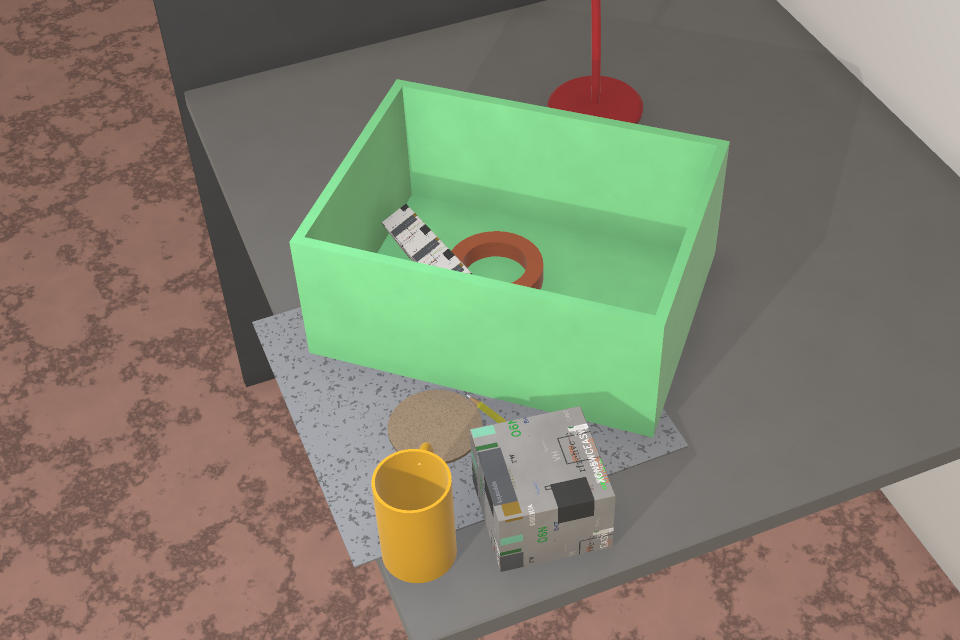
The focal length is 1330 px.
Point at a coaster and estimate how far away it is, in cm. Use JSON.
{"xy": [435, 423], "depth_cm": 142.7}
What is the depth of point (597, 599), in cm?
199.8
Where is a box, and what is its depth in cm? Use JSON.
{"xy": [542, 488], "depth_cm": 126.1}
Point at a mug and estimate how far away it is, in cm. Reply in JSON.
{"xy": [419, 532], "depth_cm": 123.3}
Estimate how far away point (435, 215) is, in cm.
166.3
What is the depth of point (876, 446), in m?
1.395
